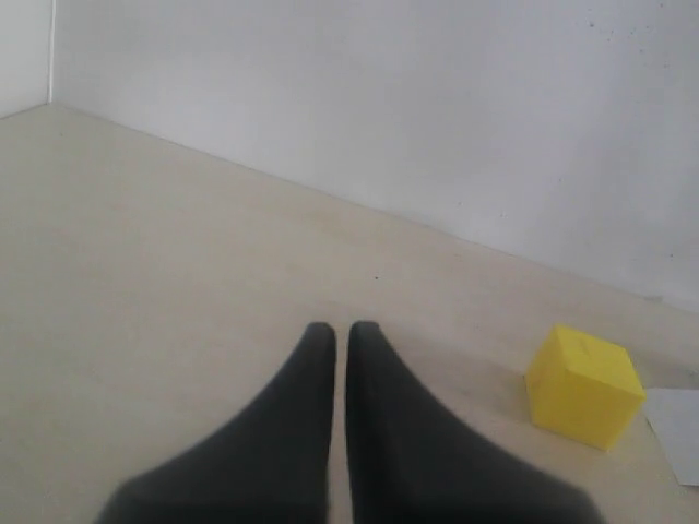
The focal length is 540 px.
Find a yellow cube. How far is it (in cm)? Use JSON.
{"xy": [585, 392], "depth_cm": 40.2}
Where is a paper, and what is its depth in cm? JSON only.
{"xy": [671, 409], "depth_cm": 48.7}
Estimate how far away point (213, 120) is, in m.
0.68
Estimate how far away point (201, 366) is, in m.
0.38
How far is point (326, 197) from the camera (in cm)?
69.8
